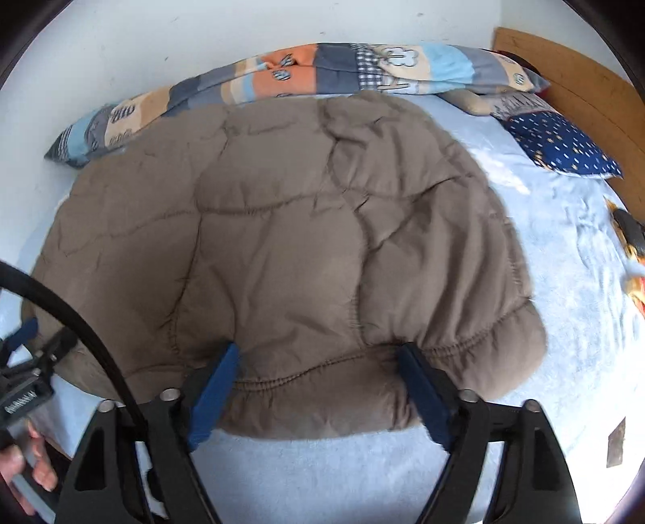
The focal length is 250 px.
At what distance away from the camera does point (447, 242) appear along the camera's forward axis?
108 millimetres

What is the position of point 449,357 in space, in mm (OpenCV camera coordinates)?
(60, 37, 98)

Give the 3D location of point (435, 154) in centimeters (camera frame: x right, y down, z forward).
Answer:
(8.1, -8.5, 14.2)

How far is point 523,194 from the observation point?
25.2 centimetres

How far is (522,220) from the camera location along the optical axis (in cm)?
22.0

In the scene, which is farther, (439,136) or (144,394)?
(439,136)

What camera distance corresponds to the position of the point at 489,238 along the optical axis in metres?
0.105

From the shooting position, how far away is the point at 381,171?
13.6 centimetres

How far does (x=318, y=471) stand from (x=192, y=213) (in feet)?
0.597

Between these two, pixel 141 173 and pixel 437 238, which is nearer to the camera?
pixel 437 238

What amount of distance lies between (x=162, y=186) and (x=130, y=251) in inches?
2.21

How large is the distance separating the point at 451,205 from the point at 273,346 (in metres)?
0.115

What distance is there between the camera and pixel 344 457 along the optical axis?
0.424 ft

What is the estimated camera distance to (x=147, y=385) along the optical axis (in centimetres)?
9.5

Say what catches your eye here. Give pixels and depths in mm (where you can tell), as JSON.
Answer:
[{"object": "wooden headboard", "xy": [573, 77]}, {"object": "jacket", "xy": [282, 242], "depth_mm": 114}, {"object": "black cable", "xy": [89, 347]}, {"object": "navy starred pillow", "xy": [560, 141]}]

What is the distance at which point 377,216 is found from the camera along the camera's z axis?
12.1 centimetres

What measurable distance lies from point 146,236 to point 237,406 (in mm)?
110

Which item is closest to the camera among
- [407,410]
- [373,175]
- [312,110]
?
[407,410]
